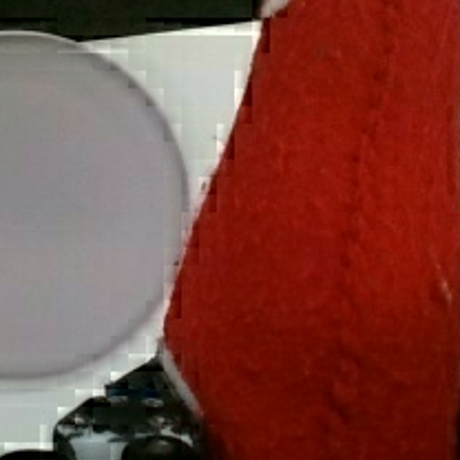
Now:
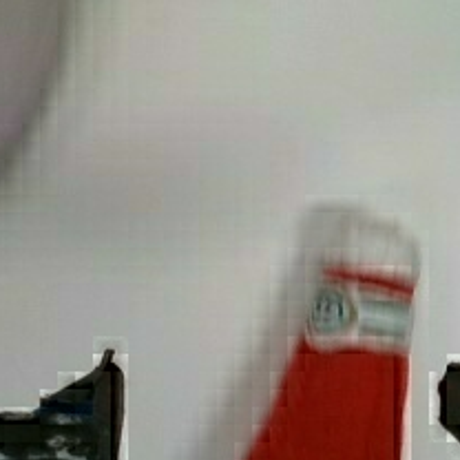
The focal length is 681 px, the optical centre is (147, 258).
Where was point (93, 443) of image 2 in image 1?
on the gripper
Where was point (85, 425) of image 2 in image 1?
on the gripper
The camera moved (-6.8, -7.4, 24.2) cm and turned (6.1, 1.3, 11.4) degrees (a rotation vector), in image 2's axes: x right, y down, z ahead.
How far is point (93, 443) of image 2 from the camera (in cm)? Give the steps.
Same point in image 1: it moves with the camera, so can't triangulate
Estimated depth ≈ 11.3 cm
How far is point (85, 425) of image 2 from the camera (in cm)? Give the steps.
Same point in image 1: it moves with the camera, so can't triangulate
Estimated depth ≈ 11.9 cm
